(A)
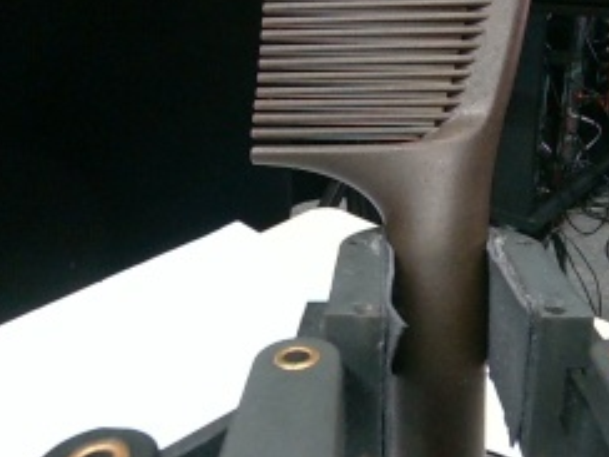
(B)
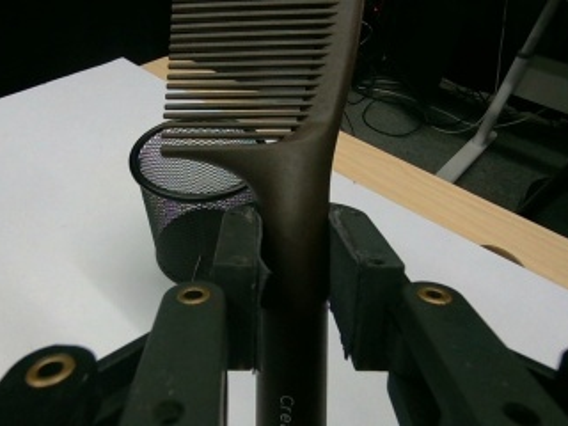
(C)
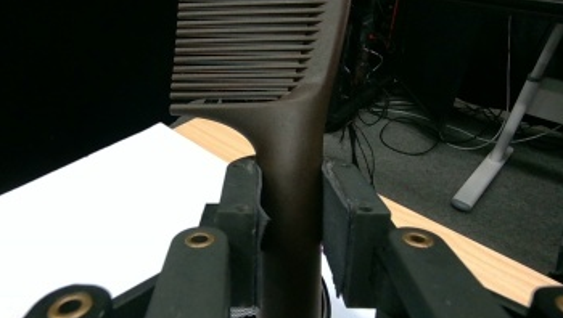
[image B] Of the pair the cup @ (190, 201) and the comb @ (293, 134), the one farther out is the cup.
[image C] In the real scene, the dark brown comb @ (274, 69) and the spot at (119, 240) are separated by 314 mm, point to point.
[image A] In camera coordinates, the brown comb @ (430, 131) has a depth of 95 mm.
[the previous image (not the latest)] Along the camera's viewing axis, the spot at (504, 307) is 300 mm out.
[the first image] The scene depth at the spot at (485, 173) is 94 mm.
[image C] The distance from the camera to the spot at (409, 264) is 64 mm.
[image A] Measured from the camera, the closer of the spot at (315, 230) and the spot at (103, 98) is the spot at (315, 230).
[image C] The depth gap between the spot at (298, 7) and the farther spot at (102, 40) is 589 mm.
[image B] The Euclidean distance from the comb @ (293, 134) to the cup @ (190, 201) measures 137 mm.
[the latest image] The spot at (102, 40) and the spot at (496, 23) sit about 1510 mm from each other.
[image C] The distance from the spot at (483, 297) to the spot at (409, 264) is 12 mm.
